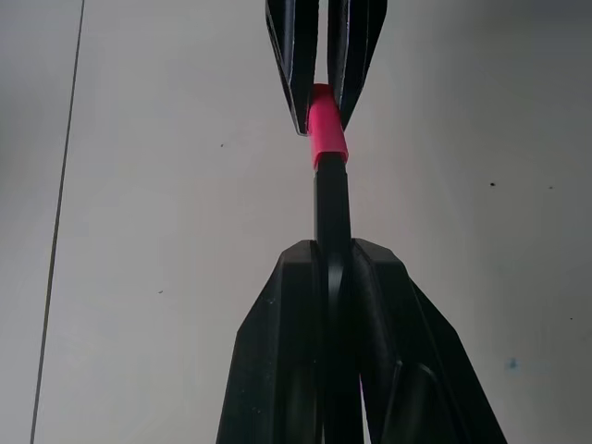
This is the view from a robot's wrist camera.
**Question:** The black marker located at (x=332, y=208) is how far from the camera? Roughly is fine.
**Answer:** 0.10 meters

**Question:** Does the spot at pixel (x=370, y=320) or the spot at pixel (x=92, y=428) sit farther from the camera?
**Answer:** The spot at pixel (x=92, y=428)

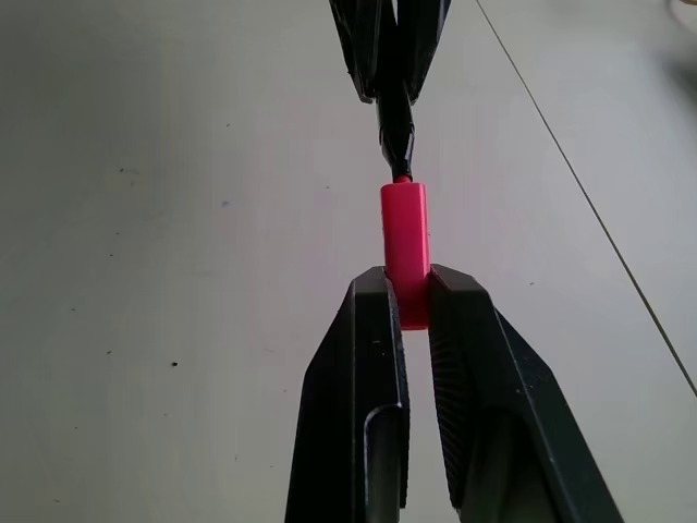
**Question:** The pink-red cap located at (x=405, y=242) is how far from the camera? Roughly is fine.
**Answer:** 0.10 meters

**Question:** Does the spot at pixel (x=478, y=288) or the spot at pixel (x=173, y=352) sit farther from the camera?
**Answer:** The spot at pixel (x=173, y=352)

